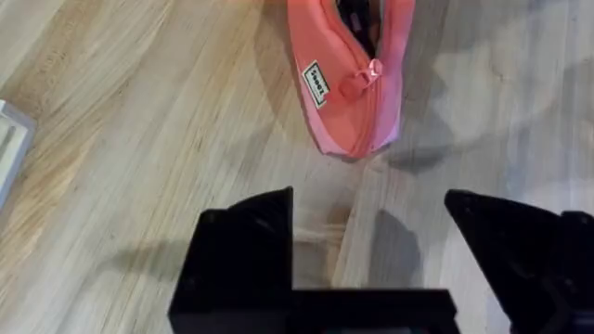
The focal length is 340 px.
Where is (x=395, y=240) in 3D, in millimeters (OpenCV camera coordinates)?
(90, 62, 299)

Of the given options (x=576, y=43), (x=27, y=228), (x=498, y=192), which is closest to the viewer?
(x=27, y=228)

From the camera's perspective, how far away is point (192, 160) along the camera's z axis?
0.966 ft

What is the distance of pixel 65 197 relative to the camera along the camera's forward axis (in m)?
0.272

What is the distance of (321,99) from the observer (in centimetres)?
28.9

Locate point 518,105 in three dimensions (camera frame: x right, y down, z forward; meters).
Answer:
(0.239, -0.070, 0.360)

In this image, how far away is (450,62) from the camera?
0.364 m

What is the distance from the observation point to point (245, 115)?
31.3 centimetres

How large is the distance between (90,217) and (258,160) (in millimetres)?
143

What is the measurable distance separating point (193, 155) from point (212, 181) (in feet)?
0.095

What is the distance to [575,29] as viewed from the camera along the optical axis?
40.4 centimetres

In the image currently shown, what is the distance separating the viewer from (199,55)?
1.064 ft

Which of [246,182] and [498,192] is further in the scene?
[498,192]

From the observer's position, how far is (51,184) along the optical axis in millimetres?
273

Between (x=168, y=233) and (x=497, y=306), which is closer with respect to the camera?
(x=168, y=233)

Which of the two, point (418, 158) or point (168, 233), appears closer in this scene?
point (168, 233)

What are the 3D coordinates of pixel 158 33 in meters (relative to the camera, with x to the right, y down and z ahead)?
(-0.131, -0.131, 0.325)

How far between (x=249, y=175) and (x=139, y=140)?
0.326 feet

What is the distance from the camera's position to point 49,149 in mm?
281

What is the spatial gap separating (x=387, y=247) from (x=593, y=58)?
346mm

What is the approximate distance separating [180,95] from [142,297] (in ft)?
0.573

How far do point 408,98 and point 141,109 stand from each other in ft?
0.843

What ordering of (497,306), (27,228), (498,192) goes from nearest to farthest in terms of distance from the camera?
(27,228)
(497,306)
(498,192)
